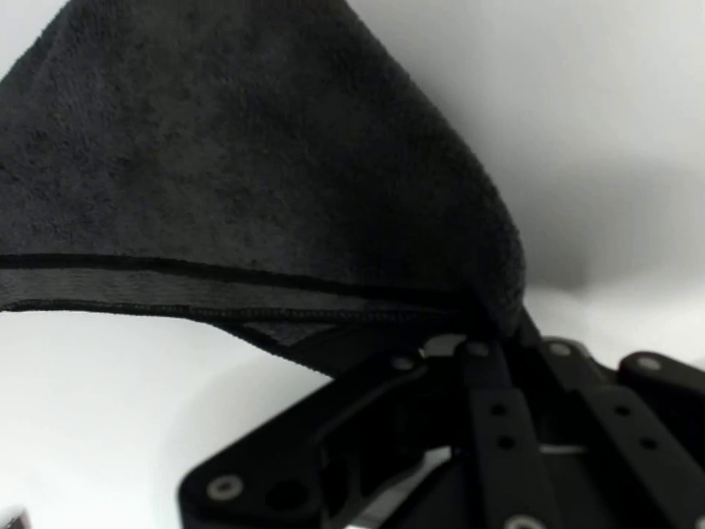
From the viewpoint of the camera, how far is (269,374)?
0.734 ft

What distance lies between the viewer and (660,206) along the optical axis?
0.538 ft

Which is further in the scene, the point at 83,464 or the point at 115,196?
the point at 83,464

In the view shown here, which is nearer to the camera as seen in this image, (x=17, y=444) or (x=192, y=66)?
(x=192, y=66)

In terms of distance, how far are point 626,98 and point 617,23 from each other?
0.85 inches

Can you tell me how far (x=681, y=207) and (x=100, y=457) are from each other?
0.879 ft

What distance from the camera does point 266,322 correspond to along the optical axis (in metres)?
0.188

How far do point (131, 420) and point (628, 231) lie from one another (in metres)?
0.223

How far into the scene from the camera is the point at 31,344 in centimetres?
26.0

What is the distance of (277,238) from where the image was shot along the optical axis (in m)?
0.181

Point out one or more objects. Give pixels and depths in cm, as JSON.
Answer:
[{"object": "fuzzy towel", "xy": [229, 147], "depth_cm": 18.0}]

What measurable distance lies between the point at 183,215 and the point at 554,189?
0.125m

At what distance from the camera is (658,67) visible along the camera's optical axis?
6.09 inches

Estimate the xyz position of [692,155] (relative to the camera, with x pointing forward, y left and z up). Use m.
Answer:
(0.158, -0.103, 0.033)

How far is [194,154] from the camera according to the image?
0.604 ft

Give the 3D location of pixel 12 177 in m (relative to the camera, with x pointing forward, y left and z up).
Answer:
(0.202, 0.122, 0.031)

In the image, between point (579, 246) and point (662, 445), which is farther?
point (579, 246)

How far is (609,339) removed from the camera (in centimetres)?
17.9
